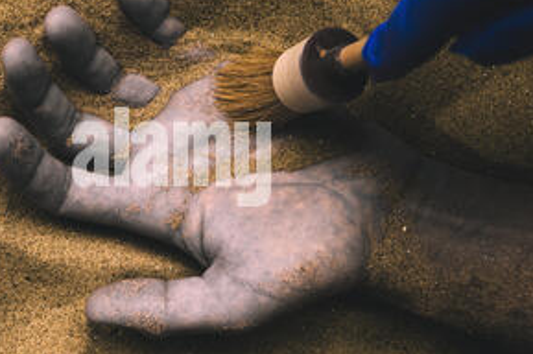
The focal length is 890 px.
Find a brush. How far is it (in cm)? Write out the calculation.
Position in the image: (292, 78)
Endpoints: (214, 100), (362, 59)
Span in pixels = sqrt((362 - 214)**2 + (100 - 59)**2) = 154 px
Actual span ~ 6.8 cm
Depth = focal length * actual span / span in pixels = 890 * 6.8 / 154 = 39.3 cm
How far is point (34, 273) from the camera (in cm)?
42.3
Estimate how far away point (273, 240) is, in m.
0.40
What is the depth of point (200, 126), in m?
0.43
